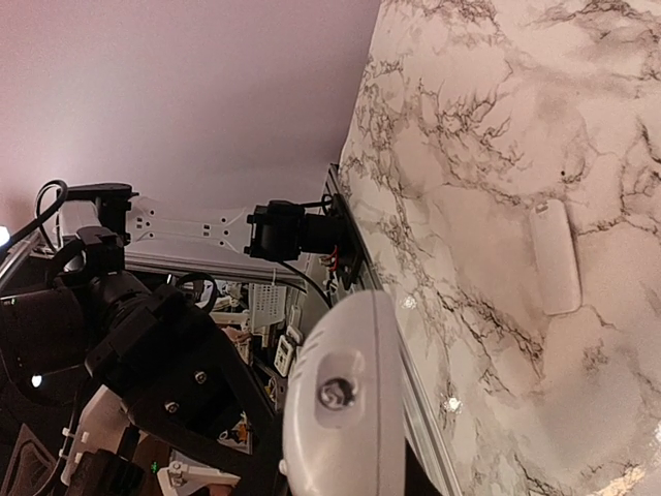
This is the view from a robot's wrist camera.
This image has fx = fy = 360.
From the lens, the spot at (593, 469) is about 11.2 cm away.
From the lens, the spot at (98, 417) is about 15.4 cm away.
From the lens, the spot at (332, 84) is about 62.8 cm away.
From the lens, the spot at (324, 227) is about 54.0 cm away.
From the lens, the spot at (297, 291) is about 93.5 cm away.
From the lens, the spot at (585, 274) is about 14.6 cm away.
